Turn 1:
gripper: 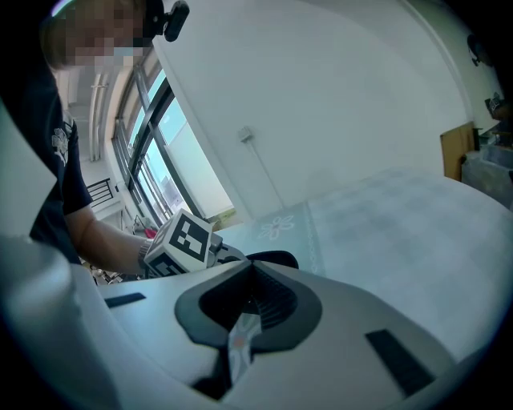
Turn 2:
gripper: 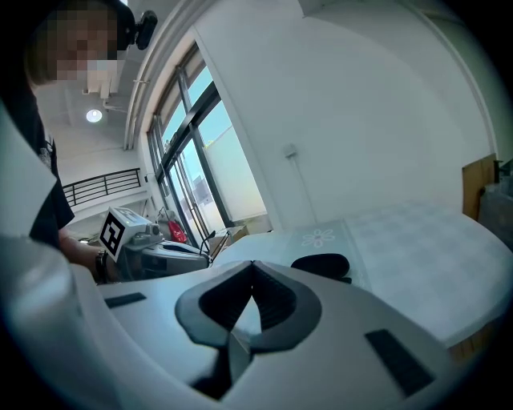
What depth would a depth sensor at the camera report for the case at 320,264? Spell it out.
Thirty centimetres.

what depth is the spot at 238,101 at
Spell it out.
Ninety-two centimetres.

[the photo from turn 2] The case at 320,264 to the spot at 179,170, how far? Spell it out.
Two hundred seventy-four centimetres.

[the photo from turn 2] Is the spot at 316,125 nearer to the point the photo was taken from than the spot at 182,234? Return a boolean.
True

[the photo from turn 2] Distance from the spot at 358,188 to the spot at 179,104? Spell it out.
Three hundred twenty-one centimetres.

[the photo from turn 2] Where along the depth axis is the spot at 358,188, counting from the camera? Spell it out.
Sixty-five centimetres.

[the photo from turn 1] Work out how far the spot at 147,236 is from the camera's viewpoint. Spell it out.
One hundred ninety-four centimetres.

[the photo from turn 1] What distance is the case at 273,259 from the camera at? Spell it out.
Twenty-five centimetres.

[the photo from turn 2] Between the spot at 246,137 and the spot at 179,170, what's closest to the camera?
The spot at 246,137.

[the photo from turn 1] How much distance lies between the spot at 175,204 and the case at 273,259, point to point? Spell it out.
Two hundred seven centimetres.

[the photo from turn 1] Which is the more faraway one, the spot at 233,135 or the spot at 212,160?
The spot at 212,160.

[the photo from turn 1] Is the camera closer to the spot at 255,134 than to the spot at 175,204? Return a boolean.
True

